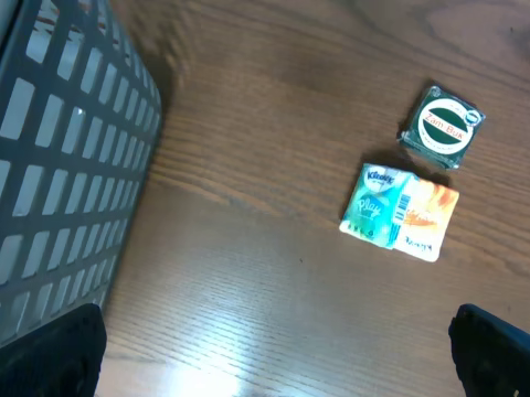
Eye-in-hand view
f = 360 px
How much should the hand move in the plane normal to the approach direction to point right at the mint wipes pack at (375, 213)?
3.8 inches right and 3.5 inches down
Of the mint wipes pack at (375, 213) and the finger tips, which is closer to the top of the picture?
the mint wipes pack at (375, 213)
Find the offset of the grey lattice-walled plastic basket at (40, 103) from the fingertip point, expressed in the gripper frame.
4.4 inches left, 1.5 inches up and 4.0 inches forward
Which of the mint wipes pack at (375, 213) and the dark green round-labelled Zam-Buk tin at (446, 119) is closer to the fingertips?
the mint wipes pack
